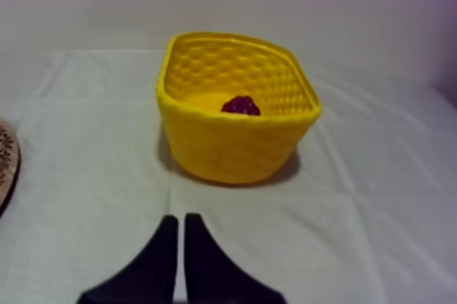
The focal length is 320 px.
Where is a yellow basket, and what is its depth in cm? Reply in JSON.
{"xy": [231, 147], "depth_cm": 30.9}
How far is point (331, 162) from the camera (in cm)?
40.7
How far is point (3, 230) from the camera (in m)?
0.288
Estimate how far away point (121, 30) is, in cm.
60.4
